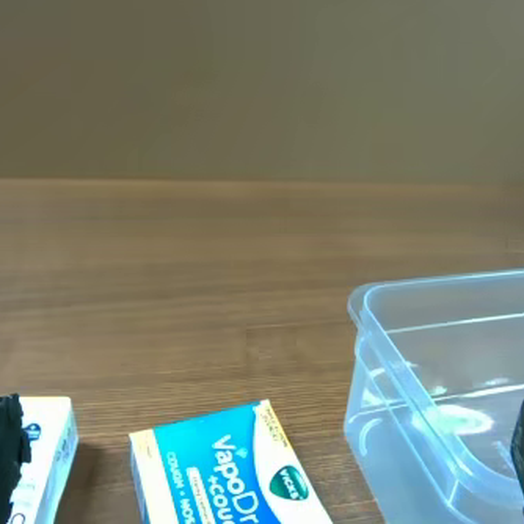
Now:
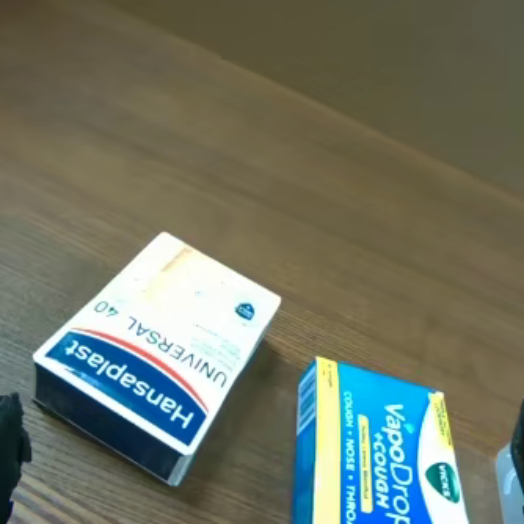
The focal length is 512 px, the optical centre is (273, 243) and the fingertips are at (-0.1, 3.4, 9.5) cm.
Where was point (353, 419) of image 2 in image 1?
[182, 477]
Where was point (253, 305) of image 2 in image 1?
[38, 422]
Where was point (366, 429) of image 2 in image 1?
[198, 478]
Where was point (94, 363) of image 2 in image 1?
out of view
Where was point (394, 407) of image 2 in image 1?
[221, 441]
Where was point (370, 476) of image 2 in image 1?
[214, 522]
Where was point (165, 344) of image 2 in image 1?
out of view
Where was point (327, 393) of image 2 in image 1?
[149, 466]
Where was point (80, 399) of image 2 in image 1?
out of view
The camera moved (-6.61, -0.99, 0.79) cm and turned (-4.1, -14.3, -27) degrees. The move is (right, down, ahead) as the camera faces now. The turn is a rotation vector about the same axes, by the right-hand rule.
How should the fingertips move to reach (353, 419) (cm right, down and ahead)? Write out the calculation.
Same point in image 1: (182, 477)
Lens distortion: small
Without the rotation = (182, 477) rotated by (4.1, 14.3, 27) degrees = (225, 394)
Parallax in x = 225 − 353 = -128 px
Pixels from centre = 225 − 273 = -48 px
Depth = (focal length × move right − pixels from centre × move ahead) / parallax = (512 × (-6.61) − (-48) × 0.79) / (-128) = (-3384.32 − (-37.92)) / (-128) = -3346.4 / (-128) = 26.1 cm
Right of the camera = (x − centre x) × depth / focal length = (353 − 273) × 26.1 / 512 = 4.1 cm
Down from the camera = (y − centre y) × depth / focal length = (419 − 243) × 26.1 / 512 = 9.0 cm
Offset = (right, down, depth) − fingertips = (4.1, 9.0, 26.1) − (-0.1, 3.4, 9.5) = (4.2, 5.6, 16.6) cm
If I closed now, would that point be between the fingertips? no
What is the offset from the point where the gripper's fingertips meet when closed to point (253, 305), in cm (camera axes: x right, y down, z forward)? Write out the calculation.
Same point in image 1: (38, 422)
Lens distortion: small
Without the rotation = (38, 422) rotated by (4.1, 14.3, 27) degrees = (137, 284)
Parallax in x = 137 − 253 = -116 px
Pixels from centre = 137 − 273 = -136 px
Depth = (focal length × move right − pixels from centre × move ahead) / parallax = (512 × (-6.61) − (-136) × 0.79) / (-116) = (-3384.32 − (-107.44)) / (-116) = -3276.88 / (-116) = 28.2 cm
Right of the camera = (x − centre x) × depth / focal length = (253 − 273) × 28.2 / 512 = -1.1 cm
Down from the camera = (y − centre y) × depth / focal length = (305 − 243) × 28.2 / 512 = 3.4 cm
Offset = (right, down, depth) − fingertips = (-1.1, 3.4, 28.2) − (-0.1, 3.4, 9.5) = (-1.0, 0.0, 18.7) cm
If I closed now, would that point be between the fingertips? no
